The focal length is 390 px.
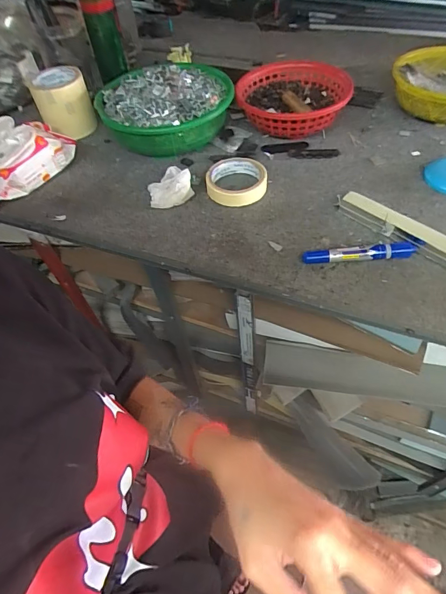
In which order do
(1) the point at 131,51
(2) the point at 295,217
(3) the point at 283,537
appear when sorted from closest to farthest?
(3) the point at 283,537, (2) the point at 295,217, (1) the point at 131,51

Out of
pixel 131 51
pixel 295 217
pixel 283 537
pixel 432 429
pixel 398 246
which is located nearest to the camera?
pixel 283 537

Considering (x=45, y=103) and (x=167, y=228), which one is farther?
(x=45, y=103)

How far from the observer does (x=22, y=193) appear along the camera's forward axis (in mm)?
609

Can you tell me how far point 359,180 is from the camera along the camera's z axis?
1.972 feet

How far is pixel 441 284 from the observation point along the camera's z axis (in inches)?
18.54

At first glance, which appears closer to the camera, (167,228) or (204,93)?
(167,228)

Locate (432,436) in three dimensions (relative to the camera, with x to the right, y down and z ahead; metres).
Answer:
(0.391, 0.260, 0.733)

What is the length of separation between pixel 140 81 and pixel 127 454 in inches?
23.37

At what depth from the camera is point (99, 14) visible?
0.691 meters

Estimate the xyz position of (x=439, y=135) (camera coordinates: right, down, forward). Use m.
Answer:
(0.361, -0.269, 0.656)

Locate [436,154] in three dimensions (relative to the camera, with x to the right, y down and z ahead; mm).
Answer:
(338, -226, 624)

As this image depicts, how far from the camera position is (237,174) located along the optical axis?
2.034 ft

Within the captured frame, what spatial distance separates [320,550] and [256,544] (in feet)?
0.146

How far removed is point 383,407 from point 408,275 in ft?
1.210

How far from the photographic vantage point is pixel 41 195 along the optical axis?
610 mm

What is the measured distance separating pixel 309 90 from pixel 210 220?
342mm

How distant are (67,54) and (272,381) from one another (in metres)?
0.707

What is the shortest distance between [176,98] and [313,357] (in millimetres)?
462

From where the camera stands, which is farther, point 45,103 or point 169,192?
point 45,103

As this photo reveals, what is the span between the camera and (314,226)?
54.7 centimetres

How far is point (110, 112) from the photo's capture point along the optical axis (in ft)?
2.030

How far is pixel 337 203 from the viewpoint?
0.564 m
